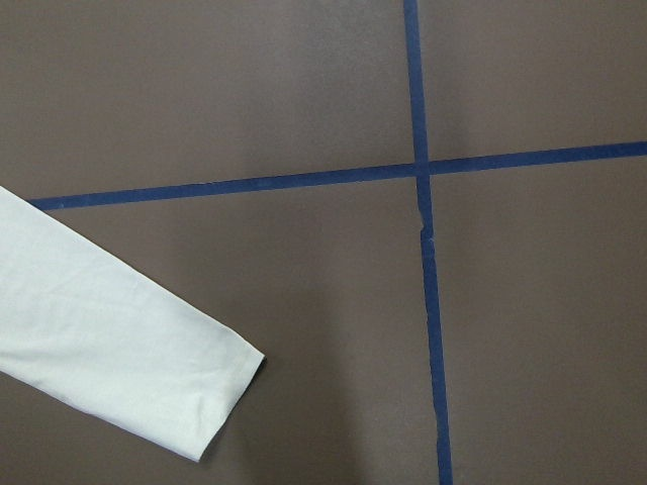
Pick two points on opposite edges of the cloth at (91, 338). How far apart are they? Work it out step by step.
Actual span: about 12.4 cm
Edge pixels: (56, 397), (134, 269)
Apparent span = sqrt((134 - 56)^2 + (397 - 269)^2) = 150 px
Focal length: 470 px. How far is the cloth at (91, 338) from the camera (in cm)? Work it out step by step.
Depth = focal length * actual span / apparent span = 470 * 12.4 / 150 = 38.9 cm
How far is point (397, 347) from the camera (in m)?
0.351
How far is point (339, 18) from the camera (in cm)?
35.3
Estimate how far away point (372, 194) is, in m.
0.351
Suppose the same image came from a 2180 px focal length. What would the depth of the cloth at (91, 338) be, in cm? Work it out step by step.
Depth = focal length * actual span / apparent span = 2180 * 12.4 / 150 = 180.2 cm
